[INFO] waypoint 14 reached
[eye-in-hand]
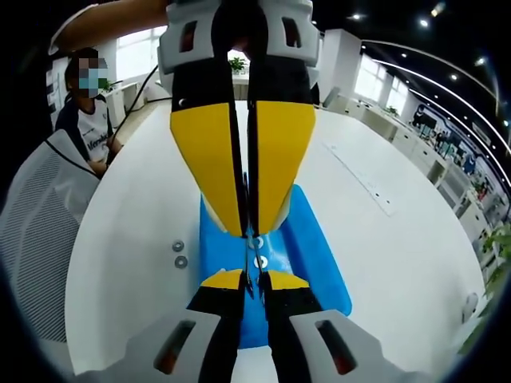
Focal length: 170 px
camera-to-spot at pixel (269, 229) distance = 0.061 m.
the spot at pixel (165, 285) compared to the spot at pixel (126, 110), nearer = The spot at pixel (165, 285).
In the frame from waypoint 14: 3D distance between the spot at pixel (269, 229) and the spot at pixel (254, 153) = 0.027 m.
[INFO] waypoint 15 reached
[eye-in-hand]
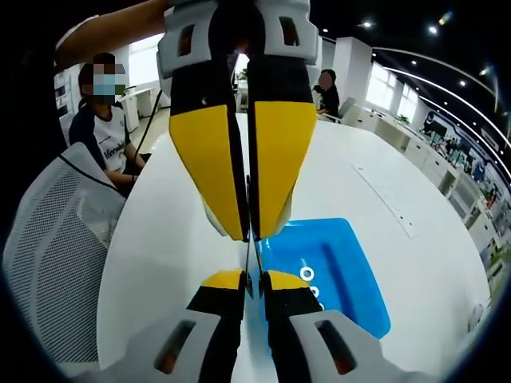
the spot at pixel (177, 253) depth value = 0.201 m.
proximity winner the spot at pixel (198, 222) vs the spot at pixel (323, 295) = The spot at pixel (323, 295).
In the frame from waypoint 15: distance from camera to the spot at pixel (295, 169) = 0.051 m.
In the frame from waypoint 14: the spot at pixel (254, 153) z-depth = 0.053 m.
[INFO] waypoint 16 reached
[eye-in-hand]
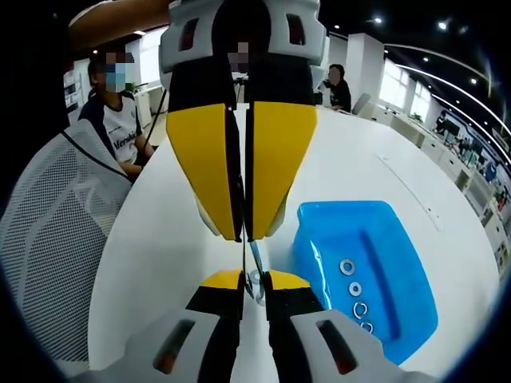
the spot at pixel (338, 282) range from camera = 0.141 m.
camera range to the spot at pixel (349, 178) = 0.283 m.
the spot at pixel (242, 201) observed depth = 0.062 m.
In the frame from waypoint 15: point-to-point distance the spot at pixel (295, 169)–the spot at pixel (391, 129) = 3.216 m.
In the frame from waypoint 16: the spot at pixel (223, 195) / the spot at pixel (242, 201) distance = 0.011 m.
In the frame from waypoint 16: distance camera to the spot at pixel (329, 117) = 0.615 m.
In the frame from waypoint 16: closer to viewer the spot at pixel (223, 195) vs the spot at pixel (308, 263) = The spot at pixel (223, 195).
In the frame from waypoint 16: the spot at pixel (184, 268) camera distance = 0.147 m.
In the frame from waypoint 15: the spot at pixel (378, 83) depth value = 2.902 m.
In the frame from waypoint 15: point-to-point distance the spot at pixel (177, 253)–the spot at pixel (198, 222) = 0.062 m.
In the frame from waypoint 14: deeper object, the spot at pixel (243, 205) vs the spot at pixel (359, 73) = The spot at pixel (359, 73).
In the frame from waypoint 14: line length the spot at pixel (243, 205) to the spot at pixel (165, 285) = 0.159 m.
